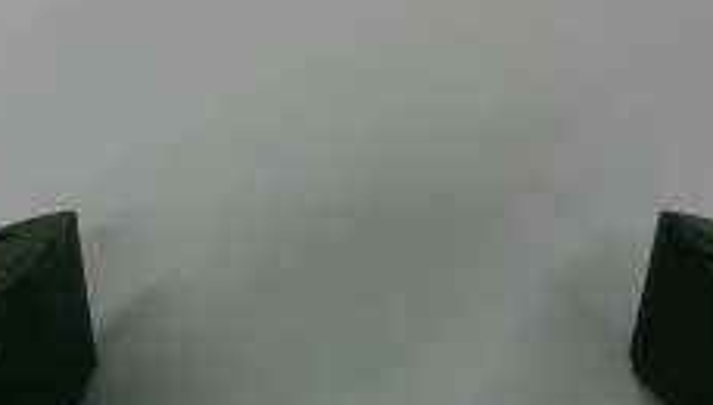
The range from the camera to the spot at pixel (421, 303) is 0.10 m.
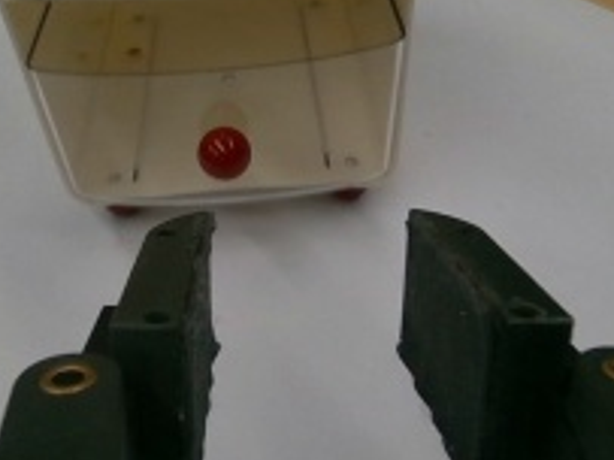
The range from the camera to the spot at pixel (273, 155) is 0.24 m.
